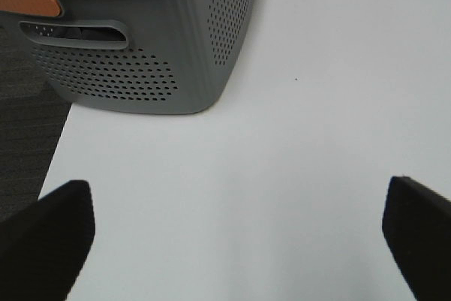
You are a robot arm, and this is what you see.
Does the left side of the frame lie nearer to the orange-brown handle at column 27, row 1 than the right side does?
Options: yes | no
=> yes
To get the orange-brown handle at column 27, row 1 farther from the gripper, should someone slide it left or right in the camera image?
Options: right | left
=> left
